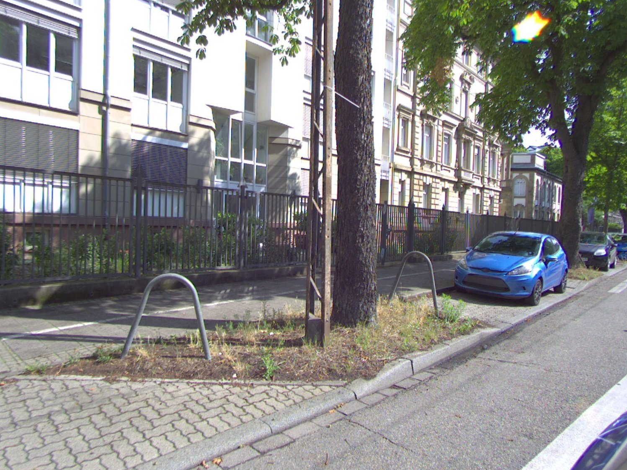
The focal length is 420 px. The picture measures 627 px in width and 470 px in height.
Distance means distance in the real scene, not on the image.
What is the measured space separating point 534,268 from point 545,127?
23.9ft

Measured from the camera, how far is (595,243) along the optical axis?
17268mm

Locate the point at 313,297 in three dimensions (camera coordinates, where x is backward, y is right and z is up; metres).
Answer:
(-7.60, -0.01, -1.09)

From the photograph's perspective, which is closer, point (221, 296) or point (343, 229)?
point (343, 229)

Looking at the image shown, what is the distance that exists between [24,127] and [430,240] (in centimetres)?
1415

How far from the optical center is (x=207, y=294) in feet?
24.1

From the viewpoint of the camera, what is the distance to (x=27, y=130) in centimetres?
1081

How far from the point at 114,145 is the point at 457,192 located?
26482 millimetres

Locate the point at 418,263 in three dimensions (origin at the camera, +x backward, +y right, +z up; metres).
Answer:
(-14.87, 3.62, -0.94)

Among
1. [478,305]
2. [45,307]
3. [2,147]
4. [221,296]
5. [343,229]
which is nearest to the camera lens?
[343,229]

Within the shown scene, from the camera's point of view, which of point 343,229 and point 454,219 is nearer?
point 343,229

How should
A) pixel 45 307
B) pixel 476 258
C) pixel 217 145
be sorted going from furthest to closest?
pixel 217 145, pixel 476 258, pixel 45 307

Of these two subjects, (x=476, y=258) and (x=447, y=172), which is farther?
(x=447, y=172)

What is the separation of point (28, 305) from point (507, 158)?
4289 cm

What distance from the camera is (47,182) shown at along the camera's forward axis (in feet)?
37.2

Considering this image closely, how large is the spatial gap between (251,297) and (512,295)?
547 centimetres

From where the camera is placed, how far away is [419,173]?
90.5 ft

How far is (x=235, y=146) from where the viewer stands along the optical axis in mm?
20347

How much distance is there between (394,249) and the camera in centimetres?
1759

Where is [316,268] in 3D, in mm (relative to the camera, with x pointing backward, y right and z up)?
(-4841, 32, -367)

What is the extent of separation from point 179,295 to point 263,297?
147 centimetres

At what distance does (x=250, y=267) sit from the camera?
9.59 m

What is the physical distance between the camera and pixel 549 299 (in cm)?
980
